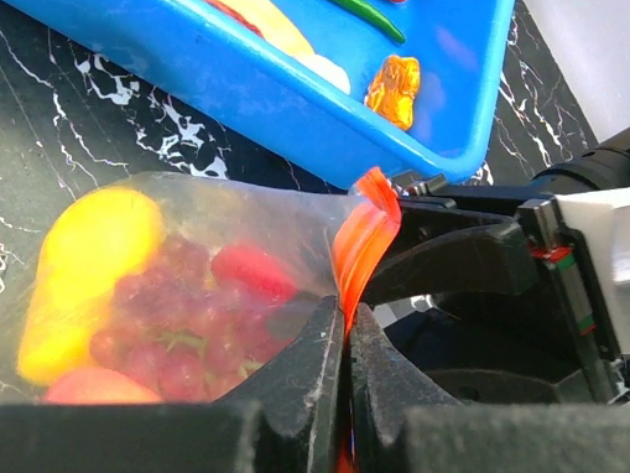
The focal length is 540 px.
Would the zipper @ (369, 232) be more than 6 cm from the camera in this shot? yes
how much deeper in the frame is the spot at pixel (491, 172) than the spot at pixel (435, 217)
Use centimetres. 36 cm
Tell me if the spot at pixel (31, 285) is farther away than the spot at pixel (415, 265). yes
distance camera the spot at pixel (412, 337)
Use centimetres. 23 cm
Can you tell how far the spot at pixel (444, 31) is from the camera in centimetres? 47 cm
